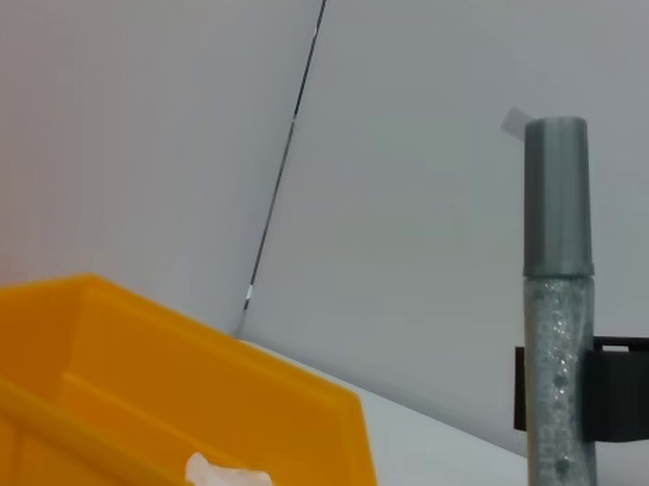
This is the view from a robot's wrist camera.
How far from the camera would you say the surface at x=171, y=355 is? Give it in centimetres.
About 46.4 cm
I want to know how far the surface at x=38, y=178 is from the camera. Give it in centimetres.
About 50.6 cm
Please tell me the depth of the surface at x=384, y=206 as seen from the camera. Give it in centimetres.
About 75.8 cm
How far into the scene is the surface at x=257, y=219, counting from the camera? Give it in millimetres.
About 786 mm
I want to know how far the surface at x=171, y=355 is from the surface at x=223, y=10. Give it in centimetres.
About 28.2 cm
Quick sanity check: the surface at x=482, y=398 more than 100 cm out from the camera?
Nope
